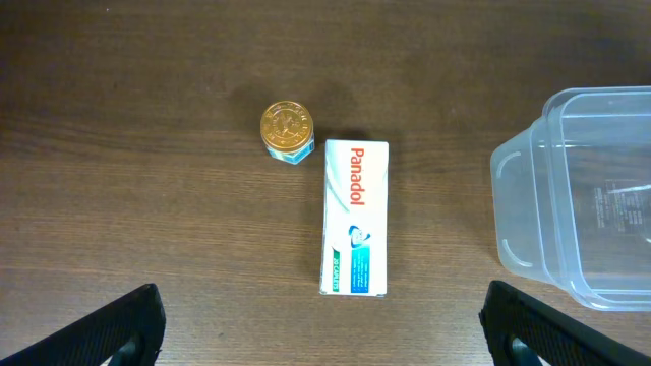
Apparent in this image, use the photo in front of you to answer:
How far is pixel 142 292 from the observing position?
0.086 metres

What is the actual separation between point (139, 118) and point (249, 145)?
0.105 metres

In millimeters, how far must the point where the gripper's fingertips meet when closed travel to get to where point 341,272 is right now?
160

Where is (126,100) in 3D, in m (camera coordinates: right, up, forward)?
(-0.186, 0.078, 0.304)

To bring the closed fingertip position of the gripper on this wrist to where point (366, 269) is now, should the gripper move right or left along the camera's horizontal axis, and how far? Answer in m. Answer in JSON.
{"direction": "right", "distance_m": 0.031}

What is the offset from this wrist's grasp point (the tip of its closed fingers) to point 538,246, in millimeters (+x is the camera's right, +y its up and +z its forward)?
(140, -7, 120)

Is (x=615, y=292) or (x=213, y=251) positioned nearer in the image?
(x=615, y=292)

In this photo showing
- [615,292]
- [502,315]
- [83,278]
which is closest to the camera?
[502,315]

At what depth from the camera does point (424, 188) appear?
0.292 metres

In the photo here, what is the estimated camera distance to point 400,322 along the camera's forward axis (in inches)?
10.76

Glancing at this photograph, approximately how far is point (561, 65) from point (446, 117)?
0.418 feet

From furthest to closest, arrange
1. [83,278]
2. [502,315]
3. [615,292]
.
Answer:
[83,278] > [615,292] > [502,315]

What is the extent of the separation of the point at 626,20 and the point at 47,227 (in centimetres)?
57.3

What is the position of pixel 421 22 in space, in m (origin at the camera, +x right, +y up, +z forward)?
(0.092, 0.157, 0.320)

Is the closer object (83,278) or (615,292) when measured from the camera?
(615,292)

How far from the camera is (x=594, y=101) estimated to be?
20.5 centimetres

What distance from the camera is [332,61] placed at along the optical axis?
31.2 cm

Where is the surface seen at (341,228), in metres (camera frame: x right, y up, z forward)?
(0.011, -0.034, 0.256)

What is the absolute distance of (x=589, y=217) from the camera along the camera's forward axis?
28.8 centimetres

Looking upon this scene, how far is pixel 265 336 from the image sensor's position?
0.888ft

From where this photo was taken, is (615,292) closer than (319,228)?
Yes

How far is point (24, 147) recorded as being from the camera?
0.296 meters

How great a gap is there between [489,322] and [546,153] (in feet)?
0.506

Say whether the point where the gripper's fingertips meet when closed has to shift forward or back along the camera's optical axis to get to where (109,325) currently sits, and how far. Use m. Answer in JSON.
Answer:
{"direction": "back", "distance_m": 0.023}

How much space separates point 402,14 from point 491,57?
0.095 m

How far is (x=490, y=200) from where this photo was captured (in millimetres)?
291

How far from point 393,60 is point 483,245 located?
7.38 inches
